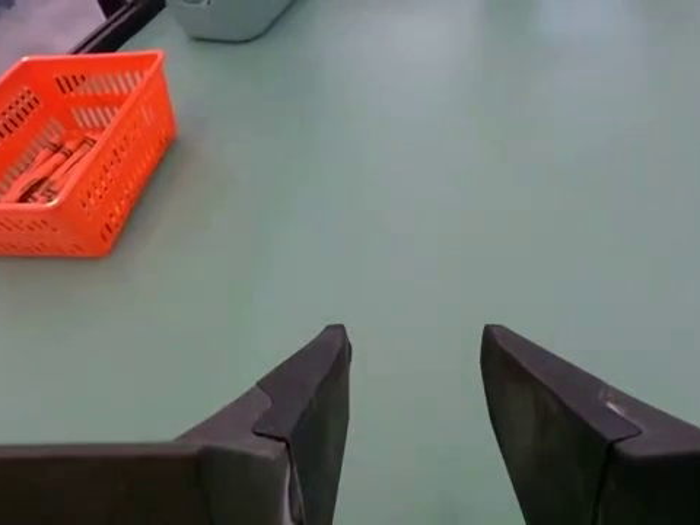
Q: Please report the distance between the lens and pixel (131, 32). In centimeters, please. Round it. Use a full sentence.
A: The picture puts pixel (131, 32) at a depth of 51 cm.
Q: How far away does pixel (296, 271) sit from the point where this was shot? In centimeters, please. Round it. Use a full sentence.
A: The picture puts pixel (296, 271) at a depth of 29 cm.
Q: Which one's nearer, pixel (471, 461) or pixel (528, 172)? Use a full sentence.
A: When pixel (471, 461) and pixel (528, 172) are compared by distance to the camera, the closer is pixel (471, 461).
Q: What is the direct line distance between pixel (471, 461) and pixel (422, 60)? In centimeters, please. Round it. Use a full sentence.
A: Measured in 3D, the distance from pixel (471, 461) to pixel (422, 60) is 36 cm.
